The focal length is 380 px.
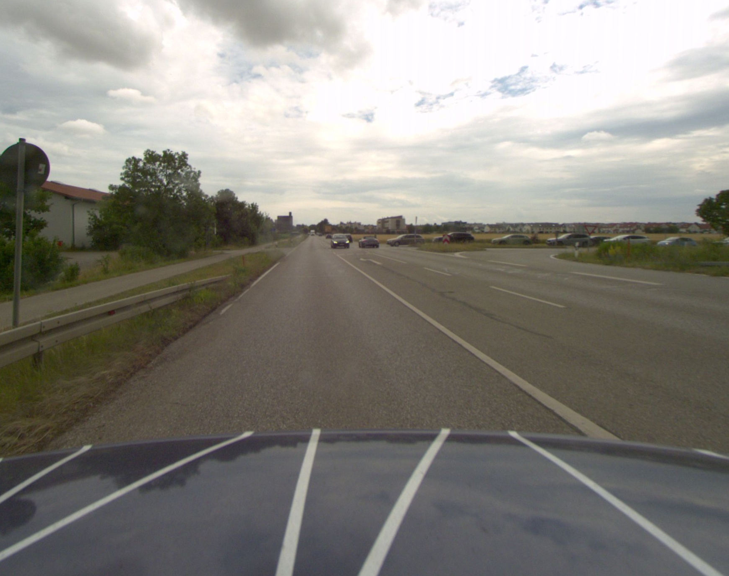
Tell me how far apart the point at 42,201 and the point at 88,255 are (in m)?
6.28

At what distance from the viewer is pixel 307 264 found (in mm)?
21234

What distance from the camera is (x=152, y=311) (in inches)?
245

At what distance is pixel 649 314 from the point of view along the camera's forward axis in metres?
8.04

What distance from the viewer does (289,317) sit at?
7.77m

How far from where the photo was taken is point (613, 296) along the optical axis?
32.7 ft

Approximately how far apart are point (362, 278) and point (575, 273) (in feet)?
25.0

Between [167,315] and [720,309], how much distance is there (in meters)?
10.6

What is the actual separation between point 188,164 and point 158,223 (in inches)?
216

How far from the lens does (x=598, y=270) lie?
625 inches

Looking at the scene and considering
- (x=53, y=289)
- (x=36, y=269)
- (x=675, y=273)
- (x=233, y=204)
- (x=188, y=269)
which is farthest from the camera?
(x=233, y=204)

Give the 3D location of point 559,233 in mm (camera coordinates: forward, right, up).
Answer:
(44613, 20970, 6196)

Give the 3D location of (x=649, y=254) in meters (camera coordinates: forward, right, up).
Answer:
(17.45, 11.64, 1.53)

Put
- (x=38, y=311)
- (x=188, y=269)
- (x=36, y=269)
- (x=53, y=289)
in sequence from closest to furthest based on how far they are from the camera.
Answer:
(x=38, y=311), (x=36, y=269), (x=53, y=289), (x=188, y=269)

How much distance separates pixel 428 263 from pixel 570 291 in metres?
9.83

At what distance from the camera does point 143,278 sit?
50.4 ft

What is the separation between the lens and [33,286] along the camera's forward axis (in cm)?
1180

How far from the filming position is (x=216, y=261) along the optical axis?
79.0ft

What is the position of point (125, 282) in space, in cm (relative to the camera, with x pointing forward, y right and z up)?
(1434, -965, 19)

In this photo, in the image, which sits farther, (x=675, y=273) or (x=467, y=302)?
(x=675, y=273)

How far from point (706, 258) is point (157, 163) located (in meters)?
30.9

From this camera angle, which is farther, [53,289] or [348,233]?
[348,233]
